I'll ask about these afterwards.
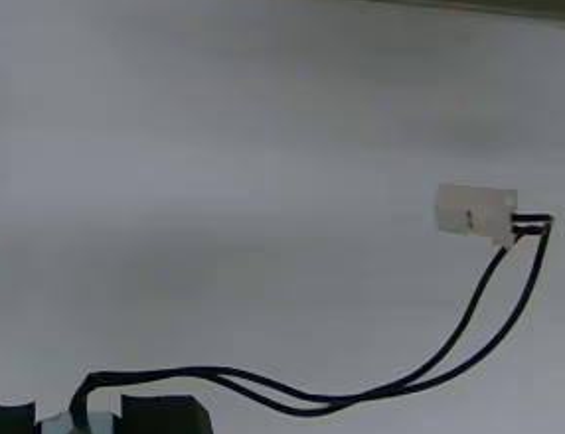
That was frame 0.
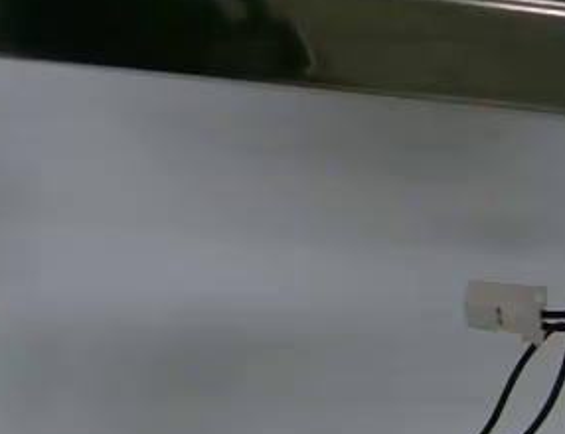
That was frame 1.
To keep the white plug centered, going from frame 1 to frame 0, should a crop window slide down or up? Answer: up
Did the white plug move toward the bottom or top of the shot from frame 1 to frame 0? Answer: top
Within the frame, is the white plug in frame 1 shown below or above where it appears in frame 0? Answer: below
